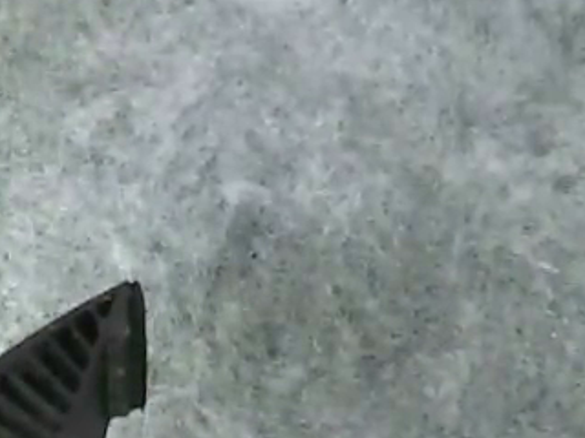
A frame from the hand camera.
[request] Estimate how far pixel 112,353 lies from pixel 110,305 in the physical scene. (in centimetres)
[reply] 0.9 cm
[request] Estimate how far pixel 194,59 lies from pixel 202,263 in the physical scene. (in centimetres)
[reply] 3.8 cm
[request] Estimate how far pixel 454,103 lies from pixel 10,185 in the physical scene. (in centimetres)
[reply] 8.5 cm
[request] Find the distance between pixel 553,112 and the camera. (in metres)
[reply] 0.165 m
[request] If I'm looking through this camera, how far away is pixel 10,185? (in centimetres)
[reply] 14.7 cm
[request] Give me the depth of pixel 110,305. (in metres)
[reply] 0.123 m
